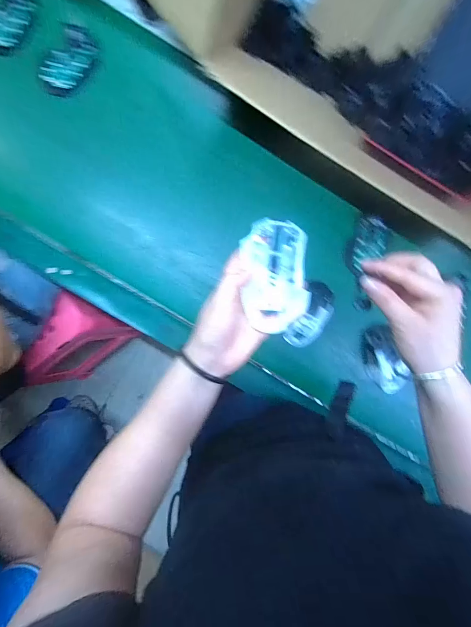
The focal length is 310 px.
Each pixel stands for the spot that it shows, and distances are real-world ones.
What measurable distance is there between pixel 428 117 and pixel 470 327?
381 millimetres

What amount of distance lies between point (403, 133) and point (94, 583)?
0.636m

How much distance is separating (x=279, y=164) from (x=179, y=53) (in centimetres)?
25.4

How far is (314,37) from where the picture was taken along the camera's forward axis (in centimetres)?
49.1

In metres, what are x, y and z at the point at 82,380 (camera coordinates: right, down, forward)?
(-0.622, 0.274, 1.248)

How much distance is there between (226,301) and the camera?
11.64 inches

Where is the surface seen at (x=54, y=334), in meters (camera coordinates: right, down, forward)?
(-0.470, 0.054, 0.801)

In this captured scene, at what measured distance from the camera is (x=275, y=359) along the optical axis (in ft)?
1.845

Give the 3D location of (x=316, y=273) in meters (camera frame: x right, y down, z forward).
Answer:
(0.152, -0.075, 0.578)

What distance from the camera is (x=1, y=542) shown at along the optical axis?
23.67 inches

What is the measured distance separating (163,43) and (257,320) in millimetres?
527

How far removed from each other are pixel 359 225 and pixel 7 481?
2.798ft

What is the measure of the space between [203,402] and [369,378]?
36.1 cm

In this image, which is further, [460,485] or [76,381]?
[76,381]

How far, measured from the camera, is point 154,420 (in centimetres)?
29.9

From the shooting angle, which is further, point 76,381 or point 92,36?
point 76,381

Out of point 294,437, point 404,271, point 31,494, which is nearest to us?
point 404,271

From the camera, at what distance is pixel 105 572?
0.230m

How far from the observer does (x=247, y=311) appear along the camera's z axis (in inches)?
13.26

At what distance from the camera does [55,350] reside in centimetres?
80.8

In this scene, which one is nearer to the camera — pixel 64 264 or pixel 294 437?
pixel 294 437

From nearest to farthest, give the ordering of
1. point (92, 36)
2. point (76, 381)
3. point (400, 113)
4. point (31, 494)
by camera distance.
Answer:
point (400, 113) → point (92, 36) → point (31, 494) → point (76, 381)

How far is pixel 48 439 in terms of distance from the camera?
683mm
